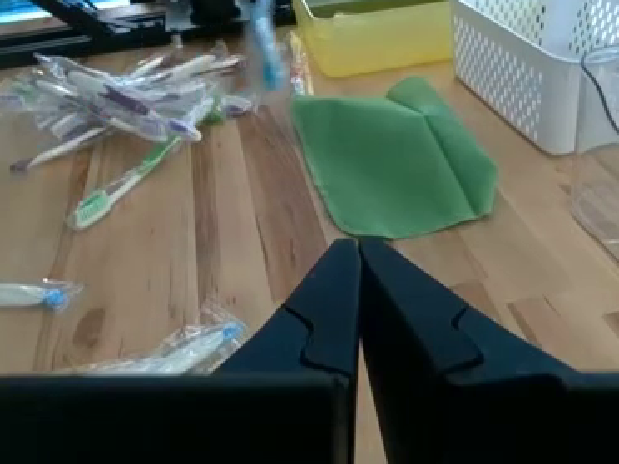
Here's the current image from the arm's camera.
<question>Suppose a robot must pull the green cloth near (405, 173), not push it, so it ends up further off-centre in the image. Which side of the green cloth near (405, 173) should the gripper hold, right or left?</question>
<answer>Right.</answer>
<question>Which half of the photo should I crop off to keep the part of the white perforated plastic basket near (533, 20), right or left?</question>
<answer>Left.</answer>
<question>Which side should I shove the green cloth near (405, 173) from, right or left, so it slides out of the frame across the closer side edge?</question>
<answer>Left.</answer>
